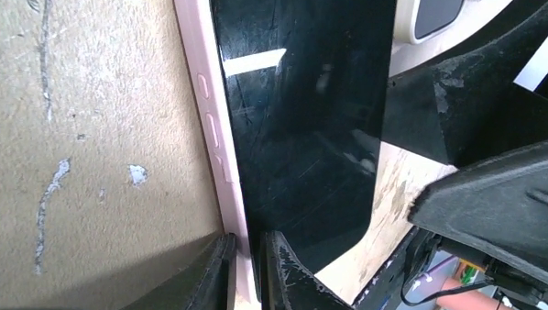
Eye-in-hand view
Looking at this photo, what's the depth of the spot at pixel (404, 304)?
50.1 cm
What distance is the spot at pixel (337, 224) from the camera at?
17.9 cm
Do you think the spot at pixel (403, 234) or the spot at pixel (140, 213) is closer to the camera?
the spot at pixel (140, 213)
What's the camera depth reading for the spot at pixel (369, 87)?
15.1 cm
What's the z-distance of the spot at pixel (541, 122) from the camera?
17.6 cm
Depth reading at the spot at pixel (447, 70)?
17.9 cm
